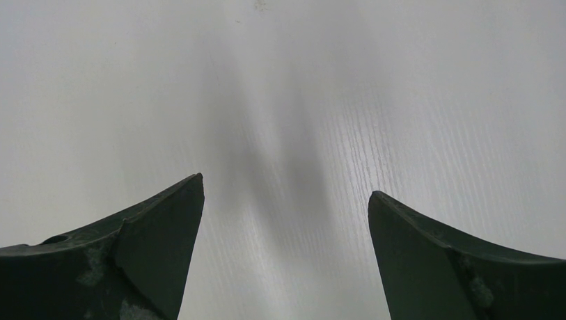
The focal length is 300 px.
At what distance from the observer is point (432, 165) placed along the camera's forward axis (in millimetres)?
225

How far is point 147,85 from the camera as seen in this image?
9.15 inches

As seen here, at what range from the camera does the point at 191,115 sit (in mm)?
232

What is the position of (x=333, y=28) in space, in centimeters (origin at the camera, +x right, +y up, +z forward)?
(3.8, 9.8, 22.5)

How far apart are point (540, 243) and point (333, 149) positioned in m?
0.174

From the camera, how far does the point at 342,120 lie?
22.7 cm

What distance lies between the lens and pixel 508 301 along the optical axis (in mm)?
55

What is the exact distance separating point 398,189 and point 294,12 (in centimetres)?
15.6

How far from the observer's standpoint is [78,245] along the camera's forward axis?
0.240 ft

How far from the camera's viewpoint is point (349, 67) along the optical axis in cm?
22.5

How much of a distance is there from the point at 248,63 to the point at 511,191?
0.727 ft

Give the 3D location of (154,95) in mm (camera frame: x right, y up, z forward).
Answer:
(-99, 49, 232)

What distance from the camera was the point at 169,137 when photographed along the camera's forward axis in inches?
9.17

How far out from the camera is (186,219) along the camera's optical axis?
13.0 cm

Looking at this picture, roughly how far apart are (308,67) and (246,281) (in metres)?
0.172

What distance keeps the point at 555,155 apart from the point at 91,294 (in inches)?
11.58

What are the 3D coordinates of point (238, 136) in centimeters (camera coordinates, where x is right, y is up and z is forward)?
(-3.4, 1.8, 23.1)

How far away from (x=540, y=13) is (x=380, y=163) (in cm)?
16.1
